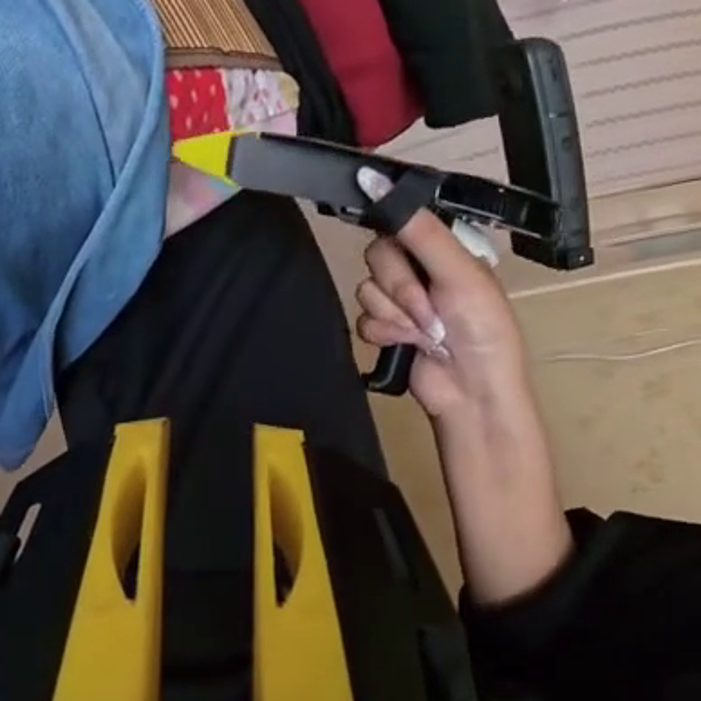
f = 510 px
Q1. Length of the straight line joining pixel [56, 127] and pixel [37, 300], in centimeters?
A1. roughly 10.2 cm

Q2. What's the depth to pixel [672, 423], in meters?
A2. roughly 1.057 m

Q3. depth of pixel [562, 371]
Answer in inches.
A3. roughly 55.0 in

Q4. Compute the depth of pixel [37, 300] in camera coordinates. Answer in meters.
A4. roughly 0.261 m

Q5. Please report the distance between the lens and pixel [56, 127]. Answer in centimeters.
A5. roughly 23.6 cm

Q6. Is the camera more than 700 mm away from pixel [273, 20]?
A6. no

